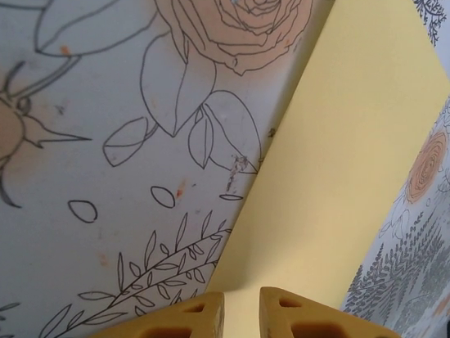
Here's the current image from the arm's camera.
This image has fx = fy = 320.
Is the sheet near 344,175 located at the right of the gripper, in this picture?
Yes

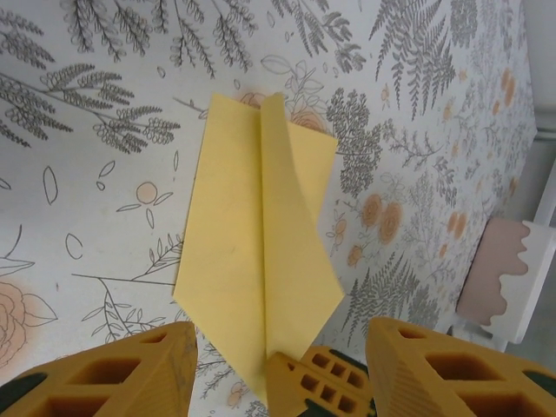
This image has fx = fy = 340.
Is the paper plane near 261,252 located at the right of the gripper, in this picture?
No

